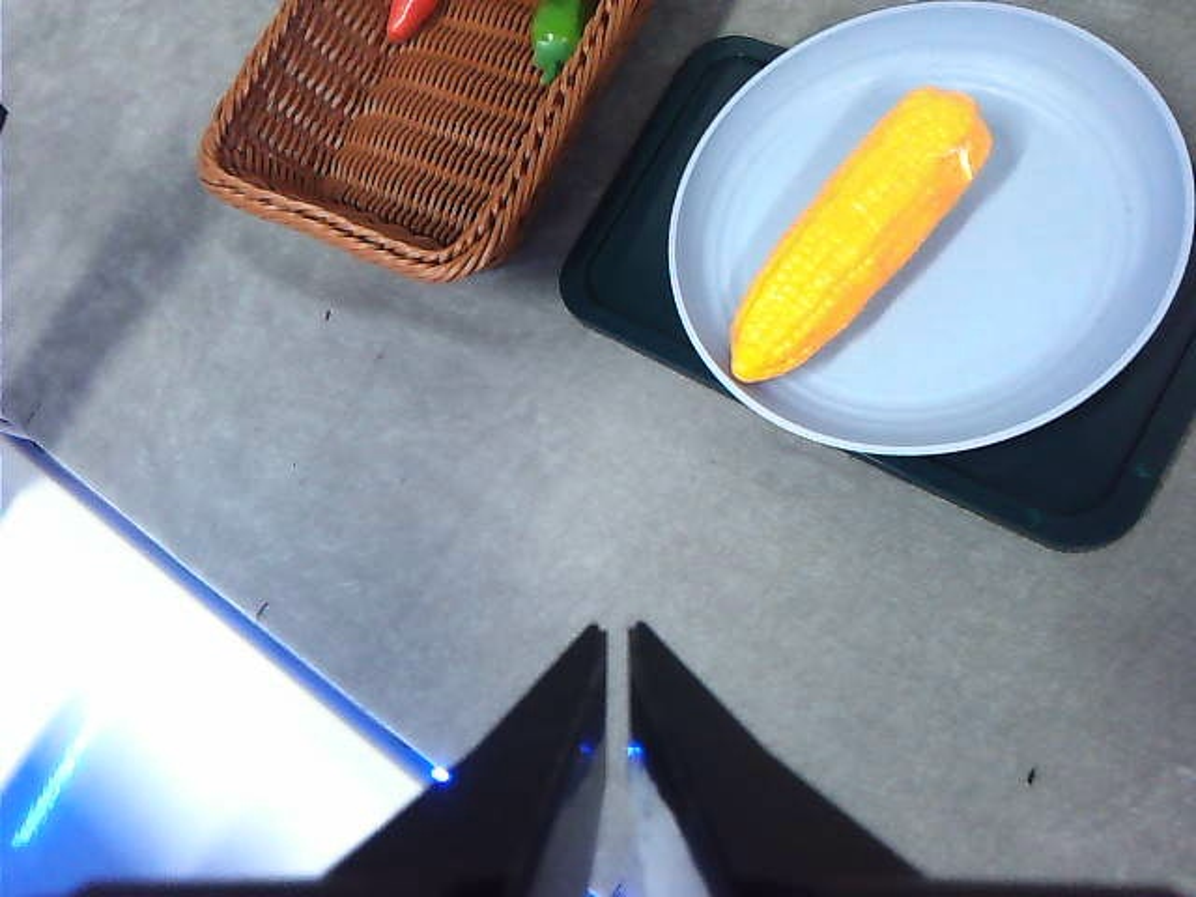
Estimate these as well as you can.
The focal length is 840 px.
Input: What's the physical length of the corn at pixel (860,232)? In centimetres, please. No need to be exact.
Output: 14 cm
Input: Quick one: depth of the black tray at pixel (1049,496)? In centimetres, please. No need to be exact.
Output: 32 cm
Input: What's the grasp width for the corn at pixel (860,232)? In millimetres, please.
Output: 42 mm
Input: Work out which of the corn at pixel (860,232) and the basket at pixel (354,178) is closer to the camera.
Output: The corn
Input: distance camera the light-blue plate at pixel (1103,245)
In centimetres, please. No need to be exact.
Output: 34 cm
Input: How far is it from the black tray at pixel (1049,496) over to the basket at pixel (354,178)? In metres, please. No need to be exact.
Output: 0.38 m
